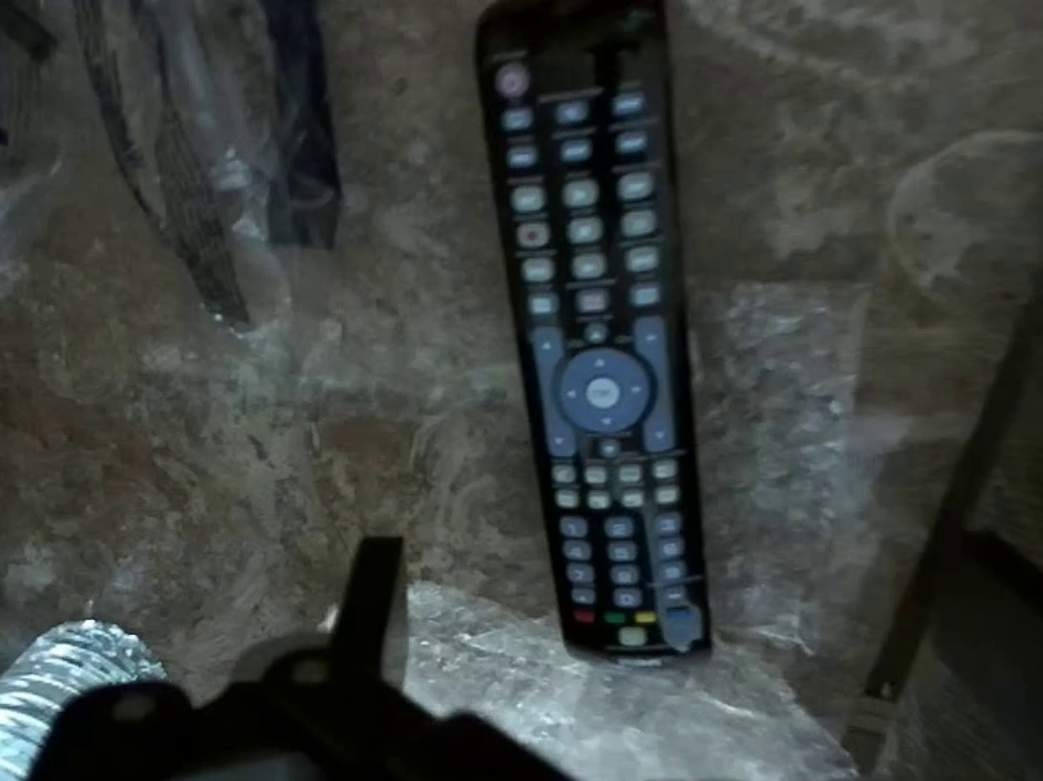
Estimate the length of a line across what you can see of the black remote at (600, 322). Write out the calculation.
True size ≈ 4.3 cm
Edges: (517, 331), (684, 314)
Size in the image = √((684 − 517)² + (331 − 314)²) = 168 px
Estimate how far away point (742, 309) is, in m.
0.284
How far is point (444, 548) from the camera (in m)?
0.355
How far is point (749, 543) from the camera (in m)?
0.318
